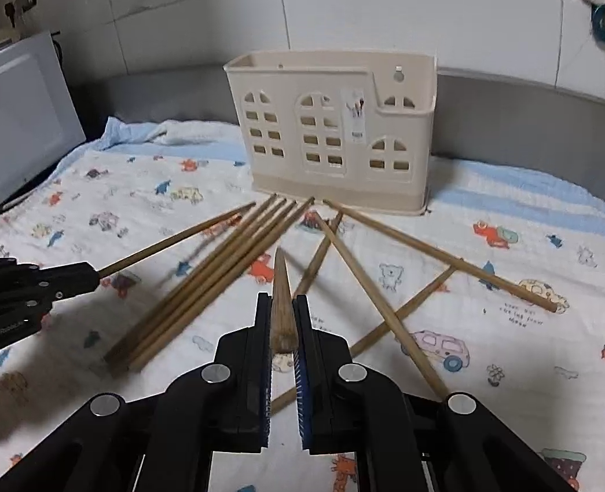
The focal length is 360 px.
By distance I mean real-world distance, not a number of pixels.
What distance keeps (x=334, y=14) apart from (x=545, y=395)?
0.426 metres

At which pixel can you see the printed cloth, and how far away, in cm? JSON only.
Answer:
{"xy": [537, 344], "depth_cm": 21.3}

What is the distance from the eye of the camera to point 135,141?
21.41 inches

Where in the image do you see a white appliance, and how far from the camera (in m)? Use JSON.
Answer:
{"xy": [1, 123], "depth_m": 0.407}

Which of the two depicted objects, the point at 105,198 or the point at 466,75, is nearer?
the point at 466,75

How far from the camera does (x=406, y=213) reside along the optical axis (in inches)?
13.22

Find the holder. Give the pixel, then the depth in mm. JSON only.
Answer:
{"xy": [333, 129], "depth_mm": 300}

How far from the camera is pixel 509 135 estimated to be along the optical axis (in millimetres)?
340

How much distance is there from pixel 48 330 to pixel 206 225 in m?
0.192

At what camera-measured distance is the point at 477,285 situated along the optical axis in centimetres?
26.2

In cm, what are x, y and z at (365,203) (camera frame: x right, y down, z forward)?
(6.2, -4.1, 34.4)

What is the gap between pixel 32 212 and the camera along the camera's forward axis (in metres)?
0.422

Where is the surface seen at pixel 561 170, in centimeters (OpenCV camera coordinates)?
(30.7, -8.0, 33.1)

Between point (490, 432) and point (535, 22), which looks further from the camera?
point (535, 22)

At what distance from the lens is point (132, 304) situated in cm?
28.4

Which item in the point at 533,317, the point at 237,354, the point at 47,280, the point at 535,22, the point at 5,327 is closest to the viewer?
the point at 237,354

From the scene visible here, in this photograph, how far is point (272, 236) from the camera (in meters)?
0.331

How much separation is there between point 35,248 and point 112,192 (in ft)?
0.438

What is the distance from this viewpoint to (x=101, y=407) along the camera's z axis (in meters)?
0.065

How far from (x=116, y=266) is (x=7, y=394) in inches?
6.50
